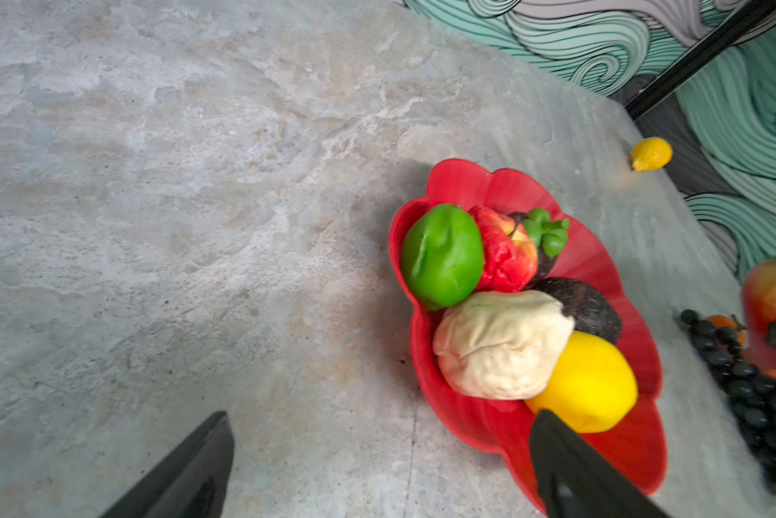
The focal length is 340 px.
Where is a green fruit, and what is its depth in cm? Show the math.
Location: (443, 240)
Edge pixels: (408, 288), (478, 228)
Size in the image = √((478 − 408)² + (288 − 228)²) = 92 px
Real size ≈ 5.8 cm
Depth = focal length × real size / size in the image = 340 × 5.8 / 92 = 21.4 cm
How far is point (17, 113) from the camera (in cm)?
21.2
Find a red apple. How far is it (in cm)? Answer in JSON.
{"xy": [511, 263], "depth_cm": 23.9}
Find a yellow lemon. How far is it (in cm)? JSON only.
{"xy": [652, 152], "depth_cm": 58.9}
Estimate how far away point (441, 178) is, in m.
0.28
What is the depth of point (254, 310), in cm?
21.7
